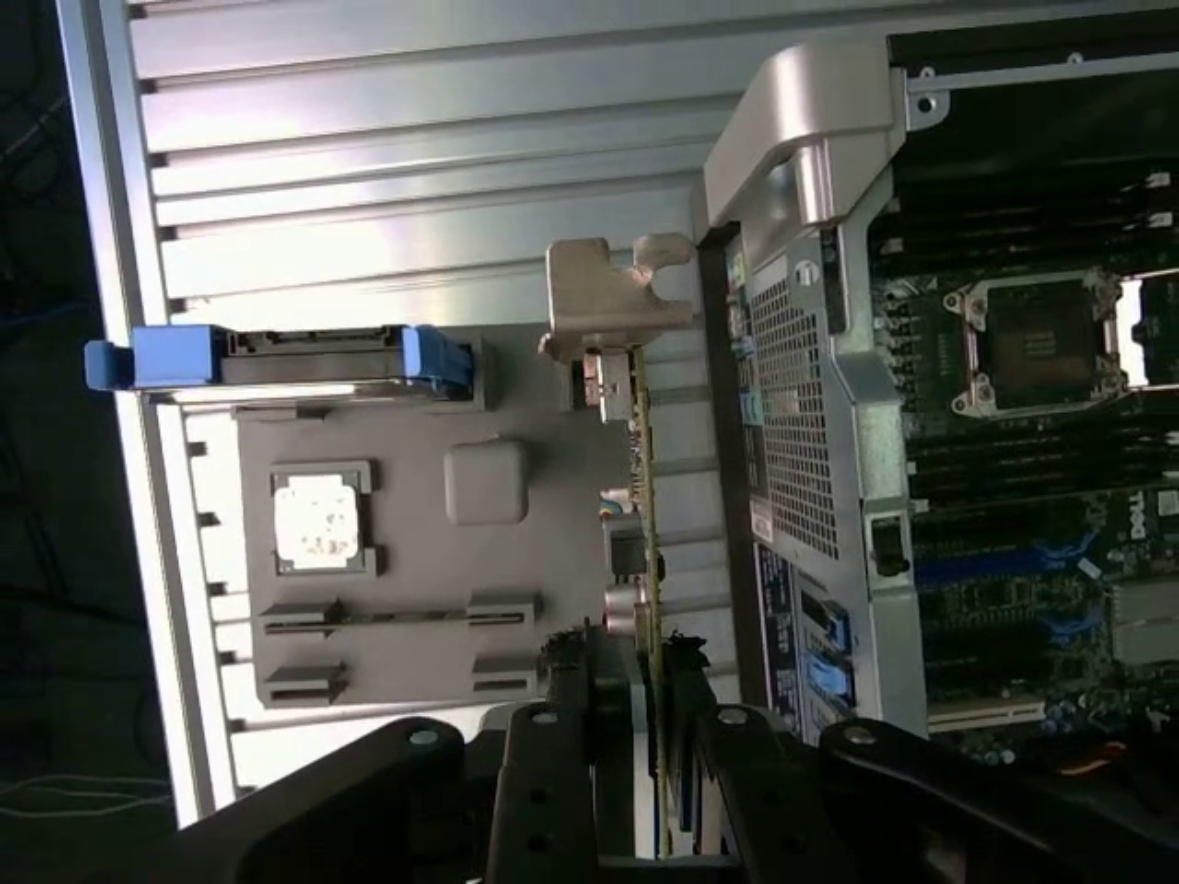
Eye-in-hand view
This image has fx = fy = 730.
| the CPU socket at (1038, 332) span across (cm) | 8.2 |
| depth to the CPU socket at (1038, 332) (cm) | 38.8 |
